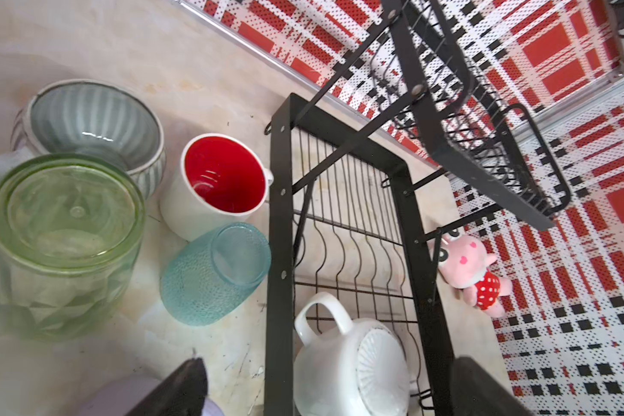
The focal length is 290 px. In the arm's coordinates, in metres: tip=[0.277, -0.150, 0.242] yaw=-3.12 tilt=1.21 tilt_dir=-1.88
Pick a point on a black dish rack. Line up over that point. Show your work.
Black dish rack: at (349, 247)
Spot straight below the gripper: (146, 408)
Gap right in the picture: about 0.213 m
Gap up in the picture: about 0.198 m
Picture right, in the arm's axes = (cos(yaw), sin(yaw)) = (cos(-3.12), sin(-3.12)) = (-1.000, -0.022)
Picture up, in the arm's axes = (-sin(yaw), cos(yaw)) = (0.022, -1.000)
Move = gap right * picture right + gap up * picture up = 0.213 * (-1.000, -0.022) + 0.198 * (0.022, -1.000) = (-0.209, -0.203) m
New position = tip + move = (0.277, -0.150) + (-0.209, -0.203) = (0.068, -0.353) m
Distance to move = sqrt((-0.209)^2 + (-0.203)^2) = 0.291 m
Lined up before the move (within 0.02 m)? 0.291 >= 0.02, so no
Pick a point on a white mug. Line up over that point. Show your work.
White mug: at (349, 364)
Spot straight below the gripper: (146, 408)
Gap right in the picture: about 0.120 m
Gap up in the picture: about 0.027 m
Picture right, in the arm's axes = (cos(yaw), sin(yaw)) = (cos(-3.12), sin(-3.12)) = (-1.000, -0.022)
Picture up, in the arm's axes = (-sin(yaw), cos(yaw)) = (0.022, -1.000)
Move = gap right * picture right + gap up * picture up = 0.120 * (-1.000, -0.022) + 0.027 * (0.022, -1.000) = (-0.119, -0.030) m
New position = tip + move = (0.277, -0.150) + (-0.119, -0.030) = (0.158, -0.180) m
Distance to move = sqrt((-0.119)^2 + (-0.030)^2) = 0.123 m
Lined up before the move (within 0.02 m)? 0.123 >= 0.02, so no
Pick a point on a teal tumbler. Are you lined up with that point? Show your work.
Teal tumbler: at (217, 270)
Spot straight below the gripper: (146, 408)
Gap right in the picture: about 0.001 m
Gap up in the picture: about 0.079 m
Picture right, in the arm's axes = (cos(yaw), sin(yaw)) = (cos(-3.12), sin(-3.12)) = (-1.000, -0.022)
Picture up, in the arm's axes = (-sin(yaw), cos(yaw)) = (0.022, -1.000)
Move = gap right * picture right + gap up * picture up = 0.001 * (-1.000, -0.022) + 0.079 * (0.022, -1.000) = (0.001, -0.079) m
New position = tip + move = (0.277, -0.150) + (0.001, -0.079) = (0.278, -0.229) m
Distance to move = sqrt(0.001^2 + (-0.079)^2) = 0.079 m
Lined up (within 0.02 m)? 0.079 >= 0.02, so no
